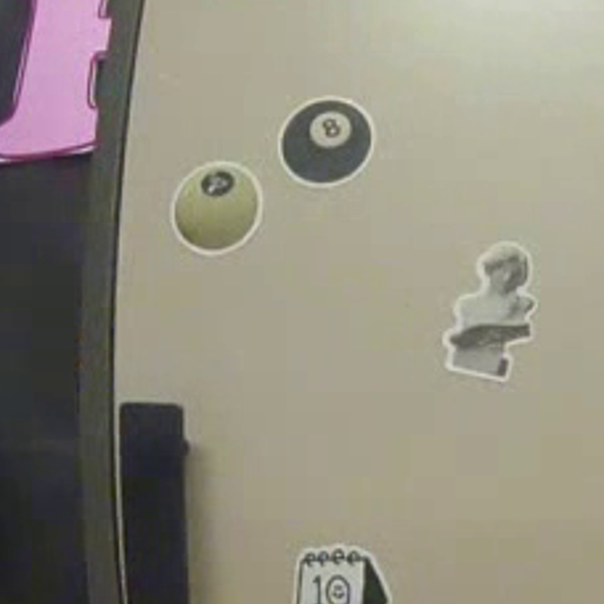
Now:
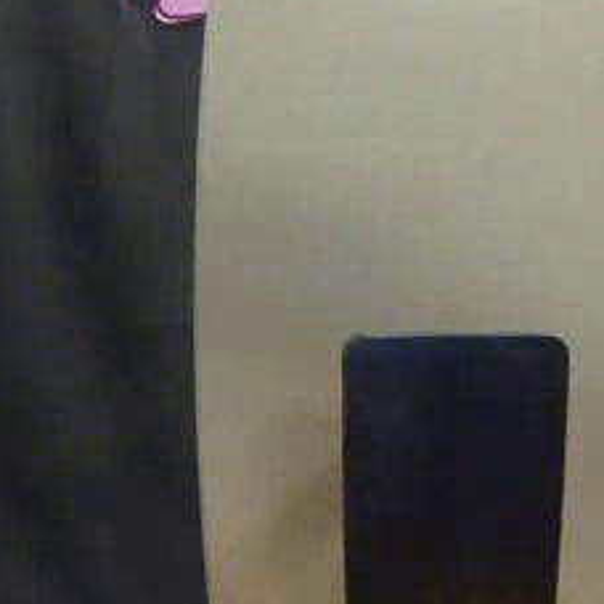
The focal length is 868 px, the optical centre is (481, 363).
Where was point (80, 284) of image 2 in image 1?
out of view
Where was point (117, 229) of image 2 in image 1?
out of view
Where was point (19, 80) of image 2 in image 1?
out of view
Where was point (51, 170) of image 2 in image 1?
out of view
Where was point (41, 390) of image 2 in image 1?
out of view
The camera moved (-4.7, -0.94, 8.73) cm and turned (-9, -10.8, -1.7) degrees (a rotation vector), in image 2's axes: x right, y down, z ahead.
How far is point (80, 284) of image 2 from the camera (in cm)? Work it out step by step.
Same point in image 1: out of view, so can't triangulate
Depth by eye ≈ 84.4 cm
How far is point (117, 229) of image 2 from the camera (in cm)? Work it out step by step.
Same point in image 1: out of view, so can't triangulate
Depth by eye ≈ 83.6 cm
